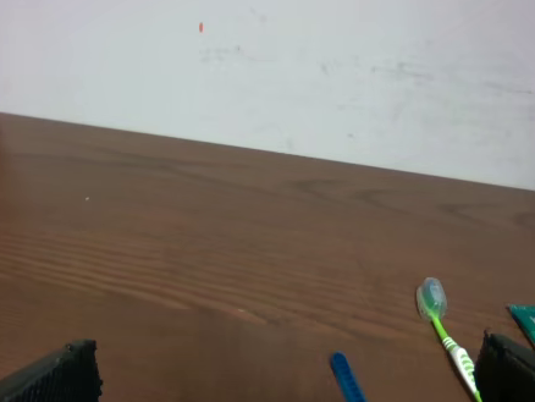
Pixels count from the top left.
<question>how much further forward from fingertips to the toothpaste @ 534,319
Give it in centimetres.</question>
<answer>19.7 cm</answer>
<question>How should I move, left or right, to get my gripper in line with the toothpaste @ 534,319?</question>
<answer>Right</answer>
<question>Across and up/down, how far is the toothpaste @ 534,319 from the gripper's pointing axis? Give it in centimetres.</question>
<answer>Right: 22.1 cm, down: 15.8 cm</answer>
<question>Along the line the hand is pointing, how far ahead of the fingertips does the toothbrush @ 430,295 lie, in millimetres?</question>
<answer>208 mm</answer>
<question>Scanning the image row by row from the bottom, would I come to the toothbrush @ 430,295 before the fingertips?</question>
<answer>No</answer>
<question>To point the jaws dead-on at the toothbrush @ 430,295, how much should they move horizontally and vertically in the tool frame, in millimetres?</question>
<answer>Right: 130 mm, down: 139 mm</answer>
